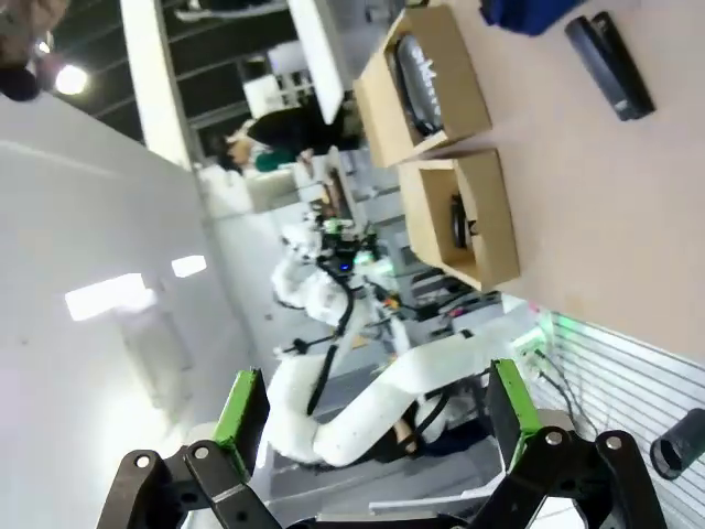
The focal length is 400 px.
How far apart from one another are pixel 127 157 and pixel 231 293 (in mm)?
2988

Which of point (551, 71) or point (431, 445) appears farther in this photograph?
point (431, 445)

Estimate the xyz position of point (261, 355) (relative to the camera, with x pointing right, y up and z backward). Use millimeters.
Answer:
(-1424, -1282, -6117)

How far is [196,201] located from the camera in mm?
5674

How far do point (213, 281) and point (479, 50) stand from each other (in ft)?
17.046

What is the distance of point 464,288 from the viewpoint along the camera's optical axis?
2587 mm

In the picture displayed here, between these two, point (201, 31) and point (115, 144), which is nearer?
point (115, 144)

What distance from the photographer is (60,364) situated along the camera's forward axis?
5.474 ft

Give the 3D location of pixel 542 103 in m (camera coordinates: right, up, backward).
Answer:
(0.260, 0.233, -0.475)

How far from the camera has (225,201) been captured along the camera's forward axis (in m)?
5.876

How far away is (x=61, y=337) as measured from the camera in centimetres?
175.5

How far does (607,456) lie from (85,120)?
3.643 metres

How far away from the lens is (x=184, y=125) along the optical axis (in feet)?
17.943

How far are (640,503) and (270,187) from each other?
19.980 ft

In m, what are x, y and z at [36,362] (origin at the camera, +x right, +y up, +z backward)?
(-1.529, -0.428, -1.487)

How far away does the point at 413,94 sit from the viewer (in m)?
0.693

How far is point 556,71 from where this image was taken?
418 millimetres

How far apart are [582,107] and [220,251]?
19.615ft

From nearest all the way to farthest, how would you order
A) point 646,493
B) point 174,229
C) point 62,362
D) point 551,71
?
1. point 646,493
2. point 551,71
3. point 62,362
4. point 174,229

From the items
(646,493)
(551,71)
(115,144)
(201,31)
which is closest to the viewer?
(646,493)

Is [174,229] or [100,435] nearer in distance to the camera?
[100,435]

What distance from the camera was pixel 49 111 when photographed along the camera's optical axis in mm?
2051

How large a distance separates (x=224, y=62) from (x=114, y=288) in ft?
14.648
